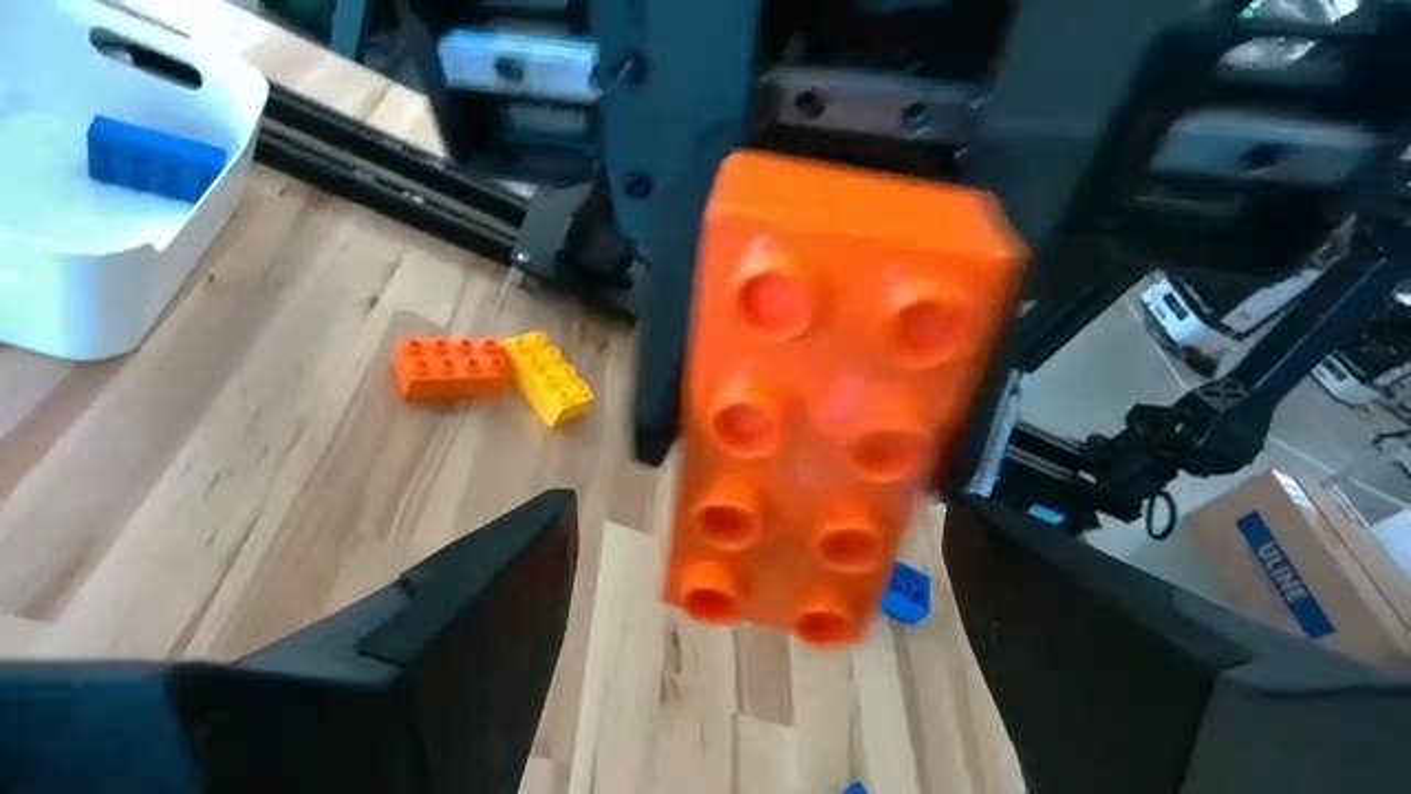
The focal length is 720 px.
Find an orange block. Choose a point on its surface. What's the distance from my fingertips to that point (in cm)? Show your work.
Where the fingertips would meet: pixel (776, 528), depth ≈ 11.0 cm
Orange block: pixel (448, 367), depth ≈ 44.1 cm
Ahead = object depth − fingertip depth = 44.1 − 11.0 = 33.1 cm
Right of the fingertips ≈ -17.2 cm
Down from the fingertips ≈ -4.2 cm
Distance = √(ahead² + right² + down²) = √(33.1² + (-17.2)² + (-4.2)²) = 37.5 cm
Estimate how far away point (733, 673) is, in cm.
42.1
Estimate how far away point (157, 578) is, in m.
0.310
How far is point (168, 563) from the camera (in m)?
0.315
